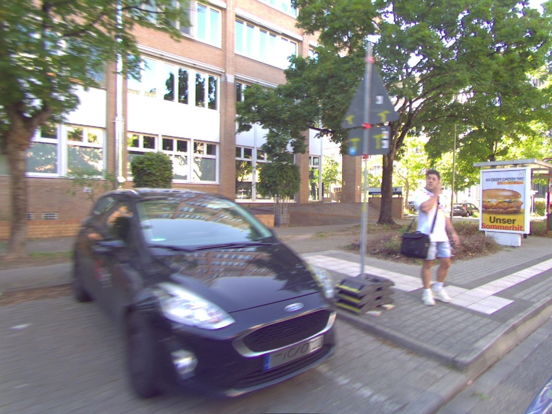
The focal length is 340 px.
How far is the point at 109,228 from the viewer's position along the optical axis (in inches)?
144

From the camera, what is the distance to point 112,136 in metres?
14.9

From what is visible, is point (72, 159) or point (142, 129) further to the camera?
point (142, 129)

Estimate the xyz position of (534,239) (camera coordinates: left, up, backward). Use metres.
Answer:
(-8.70, -1.05, -11.17)

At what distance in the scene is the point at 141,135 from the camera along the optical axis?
16224 mm

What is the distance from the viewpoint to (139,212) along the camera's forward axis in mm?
3232

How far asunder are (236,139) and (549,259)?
15.0m

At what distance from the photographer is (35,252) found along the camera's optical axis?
22.6 ft

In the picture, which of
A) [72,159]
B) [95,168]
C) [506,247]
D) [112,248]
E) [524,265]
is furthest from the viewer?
[72,159]

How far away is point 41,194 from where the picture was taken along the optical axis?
45.1ft

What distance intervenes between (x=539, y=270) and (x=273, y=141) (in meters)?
9.07

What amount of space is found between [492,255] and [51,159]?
620 inches

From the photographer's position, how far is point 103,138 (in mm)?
15244

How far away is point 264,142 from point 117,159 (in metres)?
6.31

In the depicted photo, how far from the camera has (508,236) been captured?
9.96 m

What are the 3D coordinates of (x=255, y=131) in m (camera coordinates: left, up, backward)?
(1.20, 4.23, -19.88)

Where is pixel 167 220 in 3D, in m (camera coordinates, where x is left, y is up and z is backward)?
(1.57, -0.20, -5.04)

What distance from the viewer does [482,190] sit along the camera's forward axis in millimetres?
10384

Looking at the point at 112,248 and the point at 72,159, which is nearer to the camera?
the point at 112,248

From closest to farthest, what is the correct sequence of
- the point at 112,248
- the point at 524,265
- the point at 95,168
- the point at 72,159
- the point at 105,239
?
the point at 112,248 < the point at 105,239 < the point at 524,265 < the point at 95,168 < the point at 72,159

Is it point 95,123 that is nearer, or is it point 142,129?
point 95,123

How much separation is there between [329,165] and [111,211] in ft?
196

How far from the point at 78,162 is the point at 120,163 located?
176 cm
